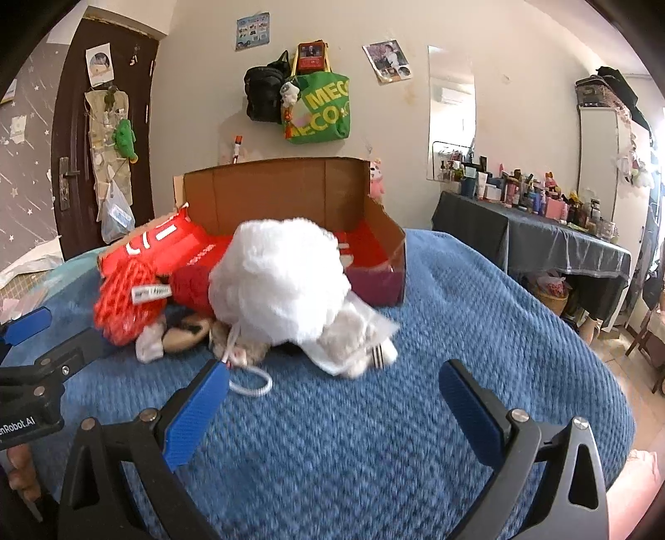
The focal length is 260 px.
Operator: Quick one: pixel (259, 142) nearer the lens than pixel (331, 311)?
Robot: No.
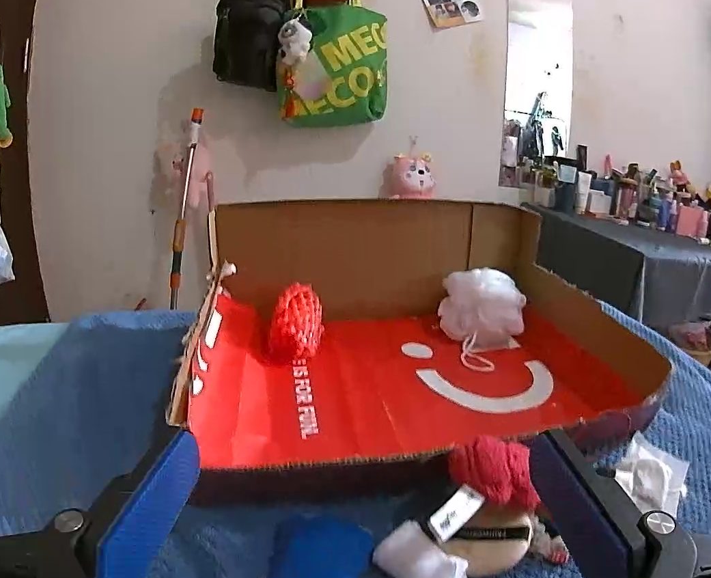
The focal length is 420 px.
Operator: Quick one: pixel (596, 45) nearer the lens than pixel (222, 473)?
Robot: No.
